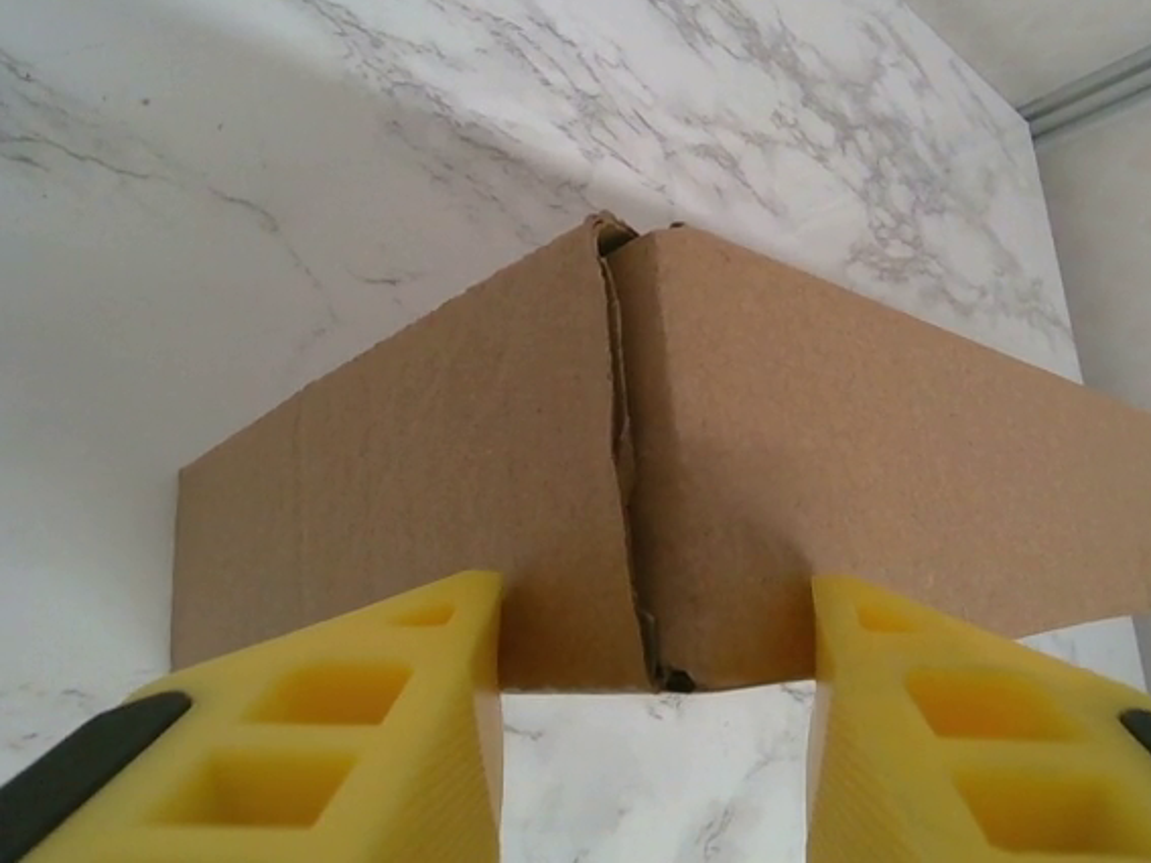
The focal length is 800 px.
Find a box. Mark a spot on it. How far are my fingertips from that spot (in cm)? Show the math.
Where the fingertips would meet: at (654, 620), depth ≈ 9.5 cm
Box: at (660, 427), depth ≈ 8.6 cm
Forward = object depth − fingertip depth = 8.6 − 9.5 = -0.9 cm
Right of the fingertips ≈ 0.1 cm
Down from the fingertips ≈ -2.4 cm
Total distance = √(forward² + right² + down²) = √((-0.9)² + 0.1² + (-2.4)²) = 2.6 cm
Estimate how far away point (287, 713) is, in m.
0.069
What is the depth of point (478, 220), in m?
0.276
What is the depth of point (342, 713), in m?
0.073
